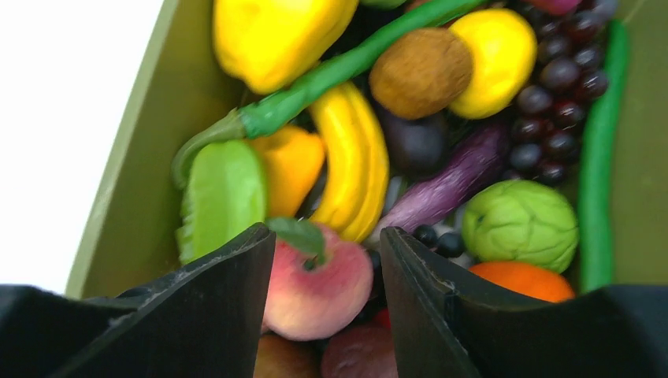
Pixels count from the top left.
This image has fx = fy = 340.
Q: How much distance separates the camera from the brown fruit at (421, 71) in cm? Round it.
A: 20 cm
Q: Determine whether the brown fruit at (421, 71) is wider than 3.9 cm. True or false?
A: true
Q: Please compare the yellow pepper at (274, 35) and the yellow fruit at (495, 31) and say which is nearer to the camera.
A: the yellow pepper
